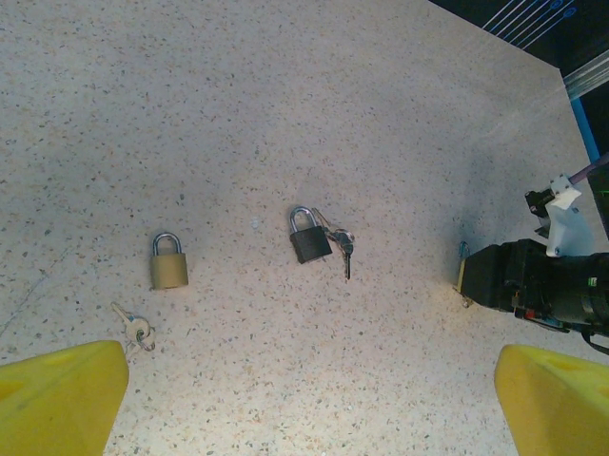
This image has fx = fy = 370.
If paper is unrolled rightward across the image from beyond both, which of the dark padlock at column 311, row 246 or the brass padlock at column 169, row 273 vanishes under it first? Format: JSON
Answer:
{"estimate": "the brass padlock"}
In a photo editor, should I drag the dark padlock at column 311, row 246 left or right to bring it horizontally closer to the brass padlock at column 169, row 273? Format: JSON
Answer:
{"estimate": "left"}
